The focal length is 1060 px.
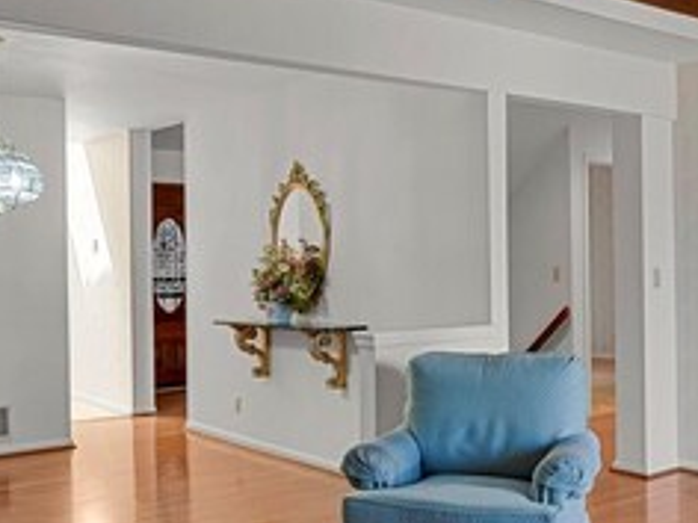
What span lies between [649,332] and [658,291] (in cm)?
26

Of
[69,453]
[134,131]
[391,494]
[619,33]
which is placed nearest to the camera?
[391,494]

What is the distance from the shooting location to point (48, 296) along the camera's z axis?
7.39 meters

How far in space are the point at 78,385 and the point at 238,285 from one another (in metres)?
3.04

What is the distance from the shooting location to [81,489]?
20.0 ft

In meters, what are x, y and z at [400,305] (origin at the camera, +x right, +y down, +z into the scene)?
(0.30, 0.25, 6.01)

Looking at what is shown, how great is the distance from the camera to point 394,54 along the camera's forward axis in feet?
15.1

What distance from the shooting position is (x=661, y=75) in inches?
237

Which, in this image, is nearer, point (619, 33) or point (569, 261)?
point (619, 33)

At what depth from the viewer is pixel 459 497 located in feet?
11.9

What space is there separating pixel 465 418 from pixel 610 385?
5.63 m

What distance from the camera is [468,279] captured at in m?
5.56

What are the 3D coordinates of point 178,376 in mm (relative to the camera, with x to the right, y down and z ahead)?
(-1670, 1137, 10541)

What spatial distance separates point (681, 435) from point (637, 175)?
1554 millimetres

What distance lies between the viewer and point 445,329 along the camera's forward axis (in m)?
5.42

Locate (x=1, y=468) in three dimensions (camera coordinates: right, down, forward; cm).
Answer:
(-217, 130, 674)

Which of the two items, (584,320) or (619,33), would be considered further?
(584,320)

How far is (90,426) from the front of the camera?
27.0 feet

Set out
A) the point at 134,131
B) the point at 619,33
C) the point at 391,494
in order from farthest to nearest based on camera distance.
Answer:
1. the point at 134,131
2. the point at 619,33
3. the point at 391,494

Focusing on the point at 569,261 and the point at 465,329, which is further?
the point at 569,261

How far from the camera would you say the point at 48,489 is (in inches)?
240

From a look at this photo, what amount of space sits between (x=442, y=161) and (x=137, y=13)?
232 cm

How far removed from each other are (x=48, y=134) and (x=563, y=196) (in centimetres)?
485
